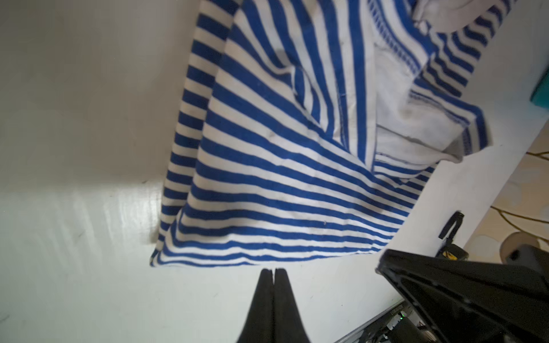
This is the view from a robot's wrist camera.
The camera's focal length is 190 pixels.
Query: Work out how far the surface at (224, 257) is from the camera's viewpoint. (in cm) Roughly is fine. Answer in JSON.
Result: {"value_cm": 13}
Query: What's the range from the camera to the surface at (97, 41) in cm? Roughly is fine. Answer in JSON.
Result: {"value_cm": 7}
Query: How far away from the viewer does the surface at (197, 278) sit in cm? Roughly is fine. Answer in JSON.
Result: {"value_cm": 14}
